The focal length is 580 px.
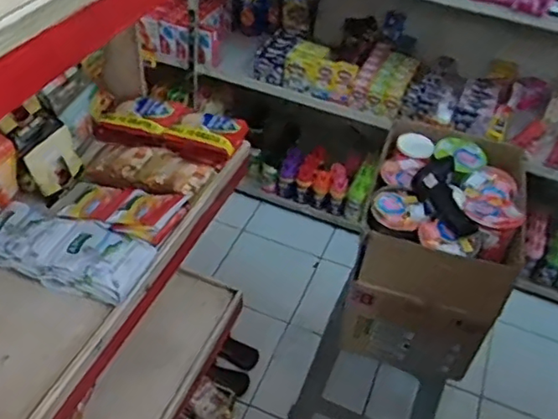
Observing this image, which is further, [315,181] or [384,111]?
[315,181]

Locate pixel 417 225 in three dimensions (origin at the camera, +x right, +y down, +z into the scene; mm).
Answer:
(241, 28, 1010)

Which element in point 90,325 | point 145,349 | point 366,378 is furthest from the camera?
point 366,378

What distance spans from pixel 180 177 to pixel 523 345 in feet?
4.499

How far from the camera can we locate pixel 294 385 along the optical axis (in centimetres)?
169.6

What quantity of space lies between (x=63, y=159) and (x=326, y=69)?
1.046 m

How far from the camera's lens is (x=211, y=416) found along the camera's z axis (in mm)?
1447

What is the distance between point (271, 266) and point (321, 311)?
0.885 ft

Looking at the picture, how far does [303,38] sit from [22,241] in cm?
132.9

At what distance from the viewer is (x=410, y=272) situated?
102.6 cm

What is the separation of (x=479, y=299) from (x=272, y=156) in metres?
1.114

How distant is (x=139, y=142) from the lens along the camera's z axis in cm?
92.1

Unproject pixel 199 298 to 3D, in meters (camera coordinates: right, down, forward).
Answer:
(-0.165, 0.186, 1.213)

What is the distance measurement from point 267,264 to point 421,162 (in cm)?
97.4

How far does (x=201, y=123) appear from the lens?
3.015 feet

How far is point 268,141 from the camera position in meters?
2.234

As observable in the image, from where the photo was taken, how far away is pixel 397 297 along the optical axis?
106.3 centimetres

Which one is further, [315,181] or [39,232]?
[315,181]

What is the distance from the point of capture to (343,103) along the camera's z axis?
1767 mm

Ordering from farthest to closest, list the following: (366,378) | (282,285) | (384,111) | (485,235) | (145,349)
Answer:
(282,285) → (384,111) → (366,378) → (145,349) → (485,235)

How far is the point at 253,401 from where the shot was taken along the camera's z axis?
5.333ft

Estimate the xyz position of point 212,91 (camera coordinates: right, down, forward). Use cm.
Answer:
(-23.6, -41.7, 205.9)

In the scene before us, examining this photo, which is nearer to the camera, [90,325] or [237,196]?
[90,325]
